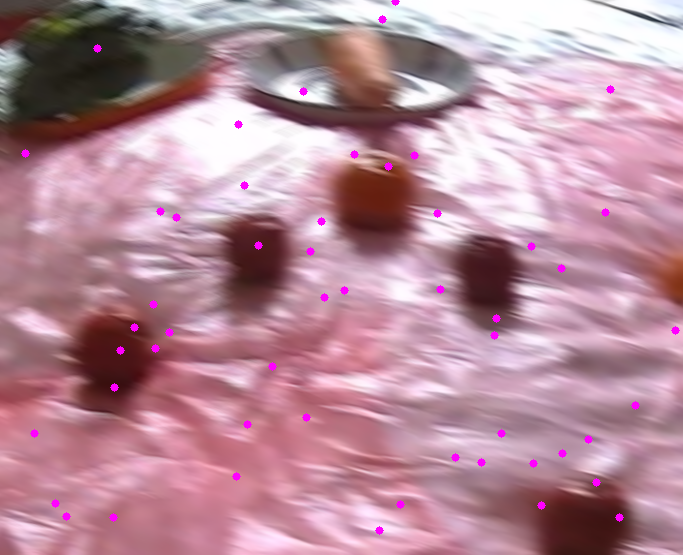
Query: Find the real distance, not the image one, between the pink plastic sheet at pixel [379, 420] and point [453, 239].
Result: 13.0 cm
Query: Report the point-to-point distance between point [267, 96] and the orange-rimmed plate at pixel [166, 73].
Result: 9.9 cm
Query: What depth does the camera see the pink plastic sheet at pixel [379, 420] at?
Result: 23.1 cm
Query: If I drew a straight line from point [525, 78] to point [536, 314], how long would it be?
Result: 31.3 cm
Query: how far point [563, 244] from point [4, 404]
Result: 28.3 cm
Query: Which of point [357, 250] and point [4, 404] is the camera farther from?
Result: point [357, 250]
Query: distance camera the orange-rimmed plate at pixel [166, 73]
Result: 50.6 cm
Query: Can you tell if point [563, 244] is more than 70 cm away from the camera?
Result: nope
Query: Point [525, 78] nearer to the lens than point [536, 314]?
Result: nope
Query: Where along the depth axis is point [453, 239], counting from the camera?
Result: 32.8 cm
